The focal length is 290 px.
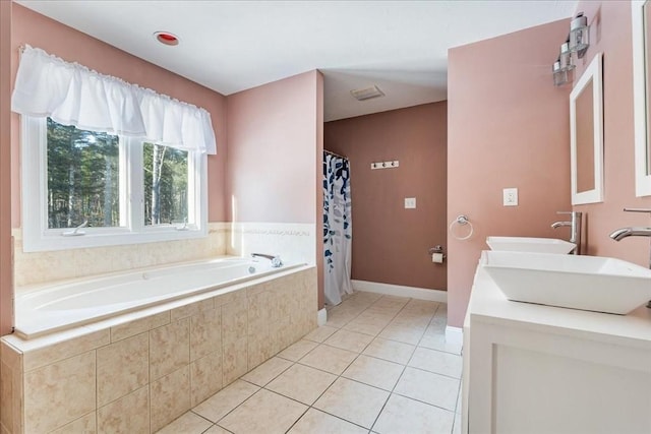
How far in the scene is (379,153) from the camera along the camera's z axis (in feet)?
11.8

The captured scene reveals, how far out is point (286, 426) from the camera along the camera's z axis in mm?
1391

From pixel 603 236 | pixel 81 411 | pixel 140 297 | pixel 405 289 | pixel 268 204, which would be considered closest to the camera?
pixel 81 411

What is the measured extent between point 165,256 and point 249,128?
4.84 feet

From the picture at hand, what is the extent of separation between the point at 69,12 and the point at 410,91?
277cm

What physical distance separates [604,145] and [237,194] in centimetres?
283

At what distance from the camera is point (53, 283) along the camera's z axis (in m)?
1.81

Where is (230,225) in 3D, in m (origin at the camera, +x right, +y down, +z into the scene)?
(-1.04, 0.09, 3.14)

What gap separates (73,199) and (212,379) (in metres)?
1.56

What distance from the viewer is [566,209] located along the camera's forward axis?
6.22 ft

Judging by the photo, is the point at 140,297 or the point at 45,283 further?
the point at 140,297

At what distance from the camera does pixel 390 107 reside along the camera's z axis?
342 centimetres

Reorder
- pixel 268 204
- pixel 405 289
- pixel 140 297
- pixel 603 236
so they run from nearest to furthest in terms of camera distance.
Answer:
pixel 603 236
pixel 140 297
pixel 268 204
pixel 405 289

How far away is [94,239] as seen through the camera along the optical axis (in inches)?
81.2

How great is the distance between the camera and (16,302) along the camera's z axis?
1.47 m

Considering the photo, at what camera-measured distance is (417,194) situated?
11.1ft

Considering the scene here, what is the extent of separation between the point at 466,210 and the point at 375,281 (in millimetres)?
1755

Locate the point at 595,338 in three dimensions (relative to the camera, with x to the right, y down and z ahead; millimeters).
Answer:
(585, 264, 622)

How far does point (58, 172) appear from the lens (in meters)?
1.91

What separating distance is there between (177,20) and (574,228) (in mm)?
2738

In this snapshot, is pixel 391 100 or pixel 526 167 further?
pixel 391 100

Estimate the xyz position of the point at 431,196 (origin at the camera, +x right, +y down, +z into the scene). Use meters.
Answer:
(1.22, -0.23, 3.29)
